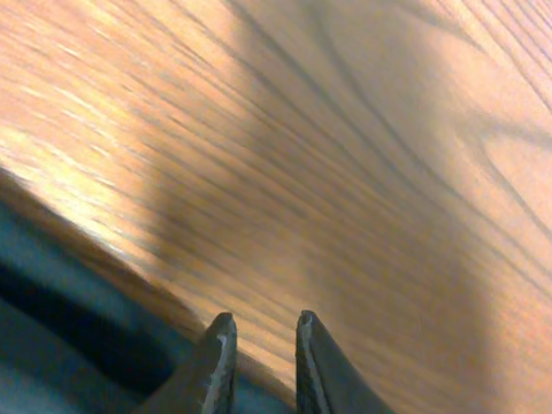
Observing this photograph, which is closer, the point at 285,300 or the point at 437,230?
the point at 285,300

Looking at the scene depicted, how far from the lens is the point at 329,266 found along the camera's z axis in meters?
0.166

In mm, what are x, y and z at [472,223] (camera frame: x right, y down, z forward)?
(104, 9, 200)

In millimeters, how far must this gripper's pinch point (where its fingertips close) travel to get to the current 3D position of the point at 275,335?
64

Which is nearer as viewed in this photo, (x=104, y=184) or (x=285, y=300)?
(x=104, y=184)

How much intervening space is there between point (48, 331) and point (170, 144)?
2.97 inches

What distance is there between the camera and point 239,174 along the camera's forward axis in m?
0.149

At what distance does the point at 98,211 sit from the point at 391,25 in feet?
0.510

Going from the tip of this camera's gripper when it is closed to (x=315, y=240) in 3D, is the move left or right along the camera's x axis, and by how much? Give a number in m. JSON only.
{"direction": "right", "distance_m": 0.020}

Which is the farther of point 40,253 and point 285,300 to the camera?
point 285,300

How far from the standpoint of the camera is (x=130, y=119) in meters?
0.133

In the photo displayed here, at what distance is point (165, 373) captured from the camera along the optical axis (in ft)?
0.436

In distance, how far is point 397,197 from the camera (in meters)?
0.180

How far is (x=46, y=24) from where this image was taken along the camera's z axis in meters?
0.121

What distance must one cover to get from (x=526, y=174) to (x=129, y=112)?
8.46 inches

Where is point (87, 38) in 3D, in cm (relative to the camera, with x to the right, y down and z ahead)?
(-6.5, -5.8, 12.6)

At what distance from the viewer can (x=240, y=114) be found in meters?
0.149

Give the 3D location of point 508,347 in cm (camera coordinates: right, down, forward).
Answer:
(13.1, 7.9, 21.2)

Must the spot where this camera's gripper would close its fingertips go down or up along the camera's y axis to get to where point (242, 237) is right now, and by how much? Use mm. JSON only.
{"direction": "up", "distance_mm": 22}

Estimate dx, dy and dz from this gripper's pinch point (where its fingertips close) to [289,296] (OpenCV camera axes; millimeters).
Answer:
(8, 3, 63)

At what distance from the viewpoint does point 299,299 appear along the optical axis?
160mm

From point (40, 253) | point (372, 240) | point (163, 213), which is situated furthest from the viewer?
point (372, 240)

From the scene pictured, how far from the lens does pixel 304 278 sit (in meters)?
0.161

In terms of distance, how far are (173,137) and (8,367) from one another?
9.0 cm

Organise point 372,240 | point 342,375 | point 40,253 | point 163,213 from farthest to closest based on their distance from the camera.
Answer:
point 372,240 → point 163,213 → point 40,253 → point 342,375

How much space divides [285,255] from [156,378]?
6.7cm

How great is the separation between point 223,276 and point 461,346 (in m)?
0.137
